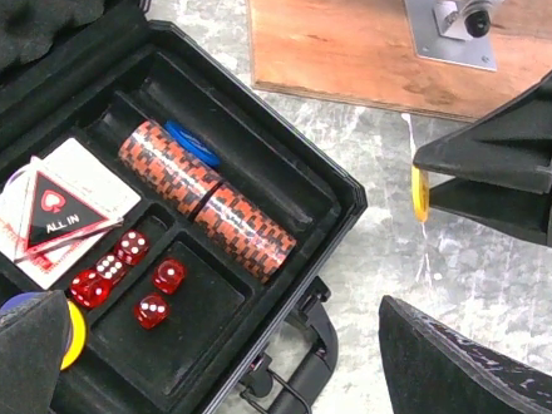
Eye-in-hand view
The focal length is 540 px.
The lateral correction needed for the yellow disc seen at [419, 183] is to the right.
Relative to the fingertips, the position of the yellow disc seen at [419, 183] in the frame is higher.
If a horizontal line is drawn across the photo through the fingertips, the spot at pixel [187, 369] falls below it.
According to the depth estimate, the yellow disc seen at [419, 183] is 13.3 inches from the camera.
